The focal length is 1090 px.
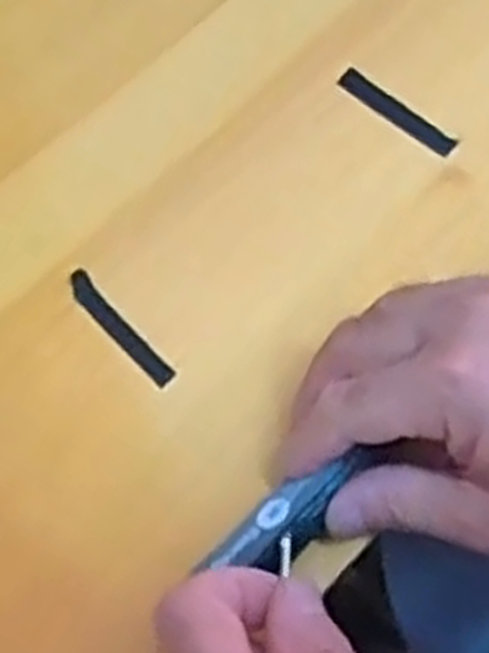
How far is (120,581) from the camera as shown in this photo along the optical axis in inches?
16.19

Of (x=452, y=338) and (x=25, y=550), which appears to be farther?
(x=25, y=550)

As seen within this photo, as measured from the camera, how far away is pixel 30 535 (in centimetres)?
41.2

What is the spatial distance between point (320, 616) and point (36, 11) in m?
0.319

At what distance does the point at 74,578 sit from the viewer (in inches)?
16.13

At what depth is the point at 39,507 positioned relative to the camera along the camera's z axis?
416mm

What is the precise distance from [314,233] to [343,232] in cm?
1.2

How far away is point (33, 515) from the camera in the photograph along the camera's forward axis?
41.4cm

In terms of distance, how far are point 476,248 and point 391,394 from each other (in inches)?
4.92

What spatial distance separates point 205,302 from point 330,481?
96mm

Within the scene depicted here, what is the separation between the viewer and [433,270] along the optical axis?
0.449 metres

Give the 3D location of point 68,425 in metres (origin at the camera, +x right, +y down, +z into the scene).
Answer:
(-0.066, 0.036, 0.427)

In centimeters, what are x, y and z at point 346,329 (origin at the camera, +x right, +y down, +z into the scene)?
(3.5, 0.1, 37.8)

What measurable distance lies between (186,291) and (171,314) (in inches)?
0.47

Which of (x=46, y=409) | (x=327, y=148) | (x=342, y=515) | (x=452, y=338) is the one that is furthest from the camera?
(x=327, y=148)

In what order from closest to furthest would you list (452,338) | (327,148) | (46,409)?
(452,338) < (46,409) < (327,148)

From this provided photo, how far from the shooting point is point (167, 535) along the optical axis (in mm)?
418

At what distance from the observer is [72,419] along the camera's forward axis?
42.8cm

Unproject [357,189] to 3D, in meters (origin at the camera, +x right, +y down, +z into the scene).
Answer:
(0.049, -0.059, 0.467)

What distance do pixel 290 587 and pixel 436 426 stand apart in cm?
7.0

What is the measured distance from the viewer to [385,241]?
455mm

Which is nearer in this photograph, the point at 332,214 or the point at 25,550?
the point at 25,550

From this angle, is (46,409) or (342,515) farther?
(46,409)
